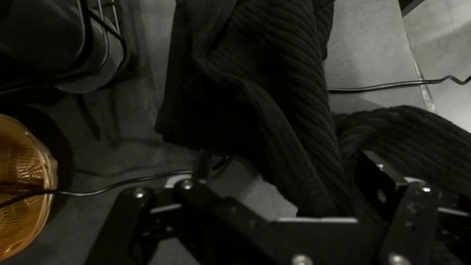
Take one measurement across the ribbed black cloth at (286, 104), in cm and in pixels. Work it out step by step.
Actual size: about 26.0 cm
Endpoints: (165, 93), (447, 120)
Apparent size = sqrt((447 - 165)^2 + (120 - 93)^2) = 283 px
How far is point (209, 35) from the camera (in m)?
0.24
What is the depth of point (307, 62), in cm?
16.8
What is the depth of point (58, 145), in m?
0.33
